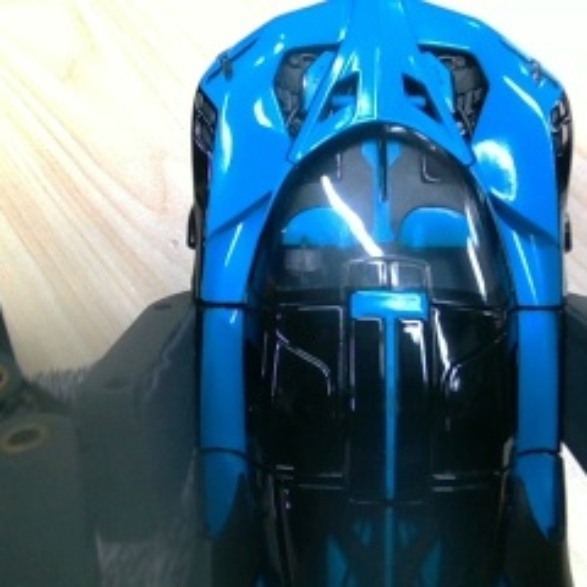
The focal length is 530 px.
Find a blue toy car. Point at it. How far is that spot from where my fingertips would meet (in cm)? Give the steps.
Where the fingertips would meet: pixel (369, 324), depth: about 11.2 cm
Blue toy car: pixel (382, 128), depth: about 8.1 cm
Forward = object depth - fingertip depth = 8.1 - 11.2 = -3.1 cm
Right of the fingertips: about 0.0 cm
Down from the fingertips: about -3.2 cm
Distance = sqrt(forward^2 + right^2 + down^2) = sqrt((-3.1)^2 + 0.0^2 + (-3.2)^2) = 4.5 cm
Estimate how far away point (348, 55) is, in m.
0.083
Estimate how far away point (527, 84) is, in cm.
8.3
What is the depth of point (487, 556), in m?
0.078
